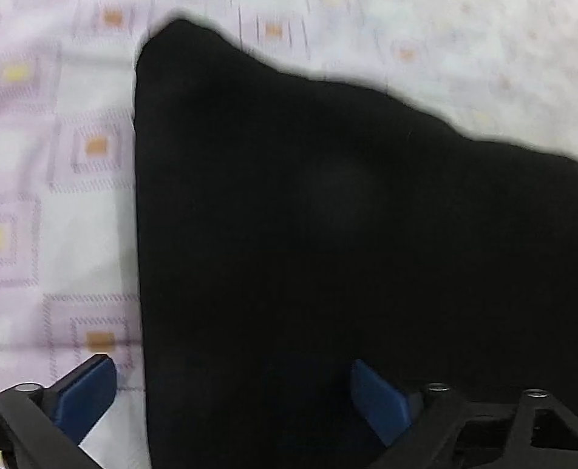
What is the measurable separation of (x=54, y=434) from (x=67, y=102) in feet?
0.49

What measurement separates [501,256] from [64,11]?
24.3 cm

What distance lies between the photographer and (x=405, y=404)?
0.306 feet

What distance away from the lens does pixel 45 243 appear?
152 mm

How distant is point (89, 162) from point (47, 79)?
1.94 inches

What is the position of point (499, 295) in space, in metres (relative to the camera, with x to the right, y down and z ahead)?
(0.098, 0.027, 0.183)

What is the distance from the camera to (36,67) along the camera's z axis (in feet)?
0.55

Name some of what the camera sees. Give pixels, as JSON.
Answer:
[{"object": "pants", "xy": [359, 249]}]

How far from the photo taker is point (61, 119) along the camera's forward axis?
167 mm

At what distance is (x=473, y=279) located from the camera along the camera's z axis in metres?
0.18

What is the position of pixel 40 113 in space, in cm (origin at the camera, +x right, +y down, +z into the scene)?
(-10.8, -5.5, 16.5)

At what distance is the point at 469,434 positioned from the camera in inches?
3.19

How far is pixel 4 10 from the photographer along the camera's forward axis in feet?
0.55

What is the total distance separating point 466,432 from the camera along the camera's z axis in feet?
0.27
